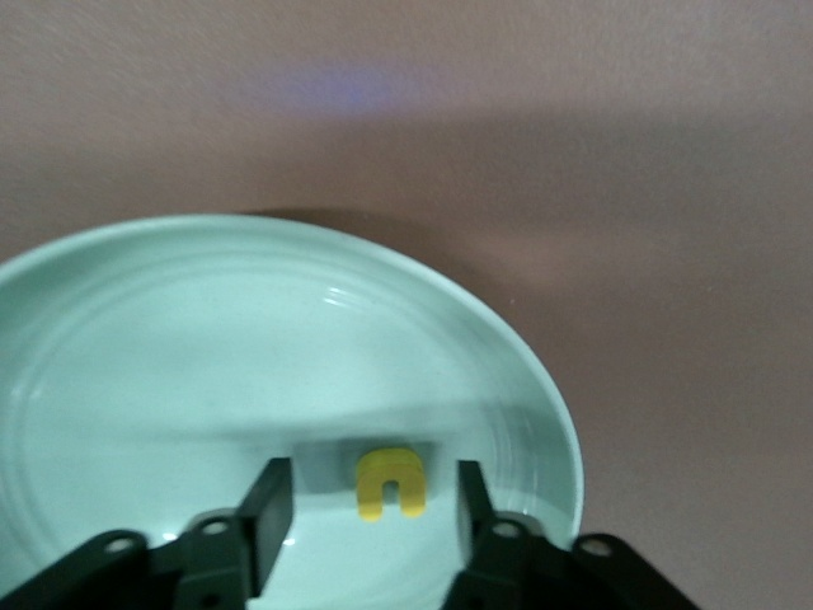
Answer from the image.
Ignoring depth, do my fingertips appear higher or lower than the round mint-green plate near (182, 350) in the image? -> lower
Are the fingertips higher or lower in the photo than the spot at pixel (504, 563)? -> higher
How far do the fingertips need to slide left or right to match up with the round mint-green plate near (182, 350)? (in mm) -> left by 56 millimeters
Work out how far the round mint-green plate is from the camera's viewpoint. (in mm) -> approximately 143 millimeters
